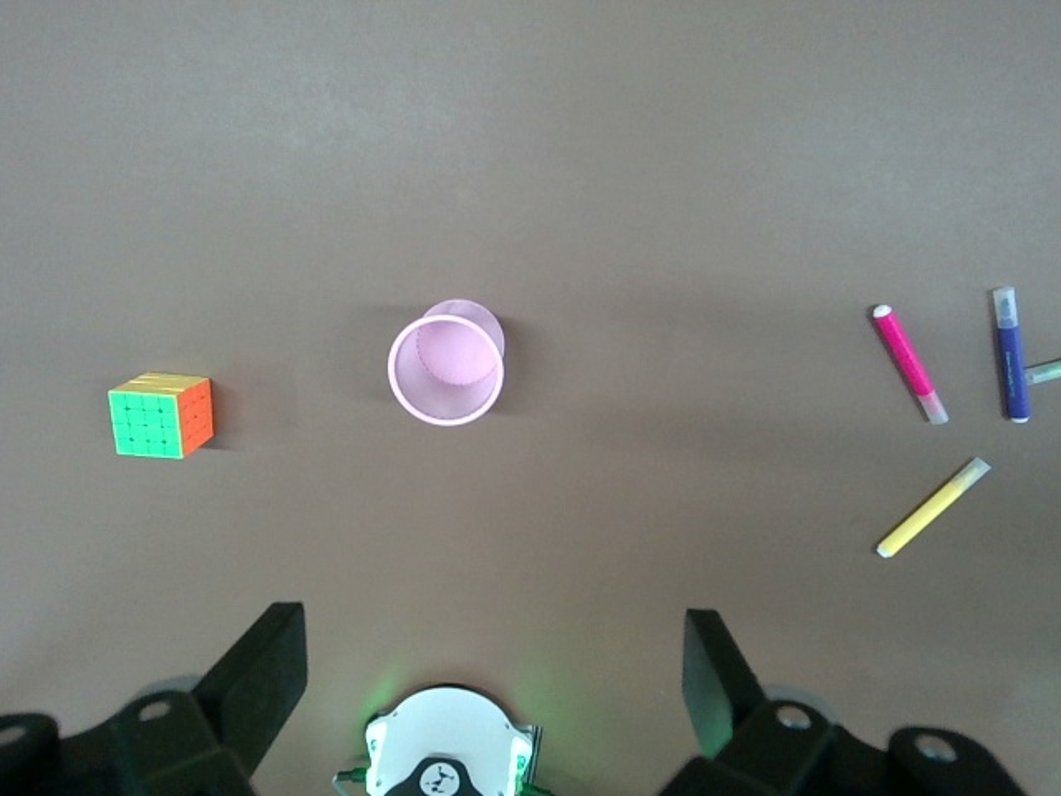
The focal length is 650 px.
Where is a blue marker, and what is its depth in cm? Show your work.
Location: (1012, 352)
Edge pixels: (1003, 287), (1019, 422)
Apparent span = sqrt((1019 - 1003)^2 + (422 - 287)^2) = 136 px
Real span ≈ 12.9 cm
Distance = focal length * real span / apparent span = 650 * 12.9 / 136 = 61.7 cm
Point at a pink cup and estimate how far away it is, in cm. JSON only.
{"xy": [448, 357], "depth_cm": 58.4}
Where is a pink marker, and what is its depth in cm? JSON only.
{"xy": [886, 319], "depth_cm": 57.0}
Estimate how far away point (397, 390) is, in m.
0.505
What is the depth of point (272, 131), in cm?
53.7
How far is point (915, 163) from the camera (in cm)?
53.7
